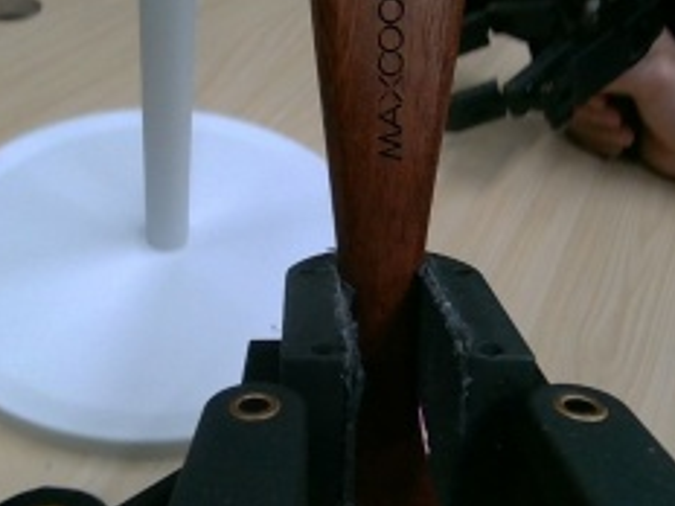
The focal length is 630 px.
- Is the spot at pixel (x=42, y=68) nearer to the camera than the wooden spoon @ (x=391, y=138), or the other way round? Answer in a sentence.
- It's the wooden spoon @ (x=391, y=138).
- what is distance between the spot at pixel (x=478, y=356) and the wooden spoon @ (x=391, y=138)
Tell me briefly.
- Just about 3.5 centimetres.
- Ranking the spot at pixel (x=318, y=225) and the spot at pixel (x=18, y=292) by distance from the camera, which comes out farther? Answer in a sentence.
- The spot at pixel (x=318, y=225) is the farther one.
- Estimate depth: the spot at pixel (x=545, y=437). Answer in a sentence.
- I'd say 6.7 centimetres.
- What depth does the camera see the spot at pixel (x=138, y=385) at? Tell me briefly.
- 23.5 centimetres or so.
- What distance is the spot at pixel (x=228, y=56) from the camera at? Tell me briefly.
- Maybe 45.3 centimetres.
